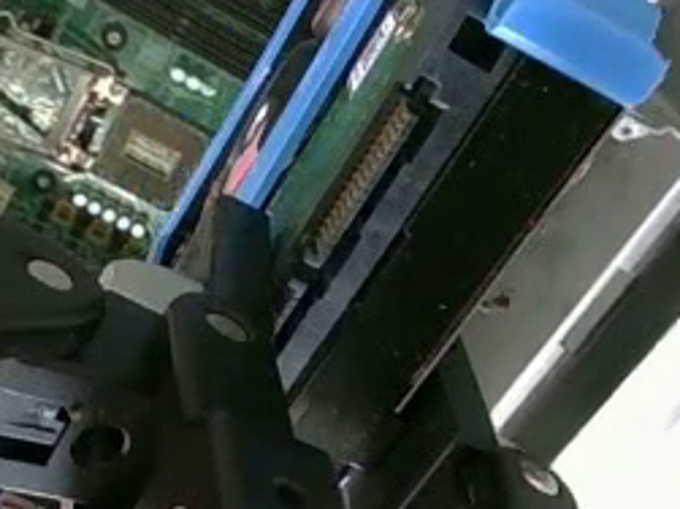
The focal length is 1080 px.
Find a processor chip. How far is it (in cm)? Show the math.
Position in the image: (150, 152)
Endpoints: (130, 190), (169, 112)
Span in the image = √((169 - 130)² + (190 - 112)²) = 87 px
Actual span ≈ 3.9 cm
Depth = focal length × actual span / span in the image = 1080 × 3.9 / 87 = 48.4 cm
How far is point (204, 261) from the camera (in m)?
0.14
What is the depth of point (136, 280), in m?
0.12
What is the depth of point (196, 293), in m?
0.12
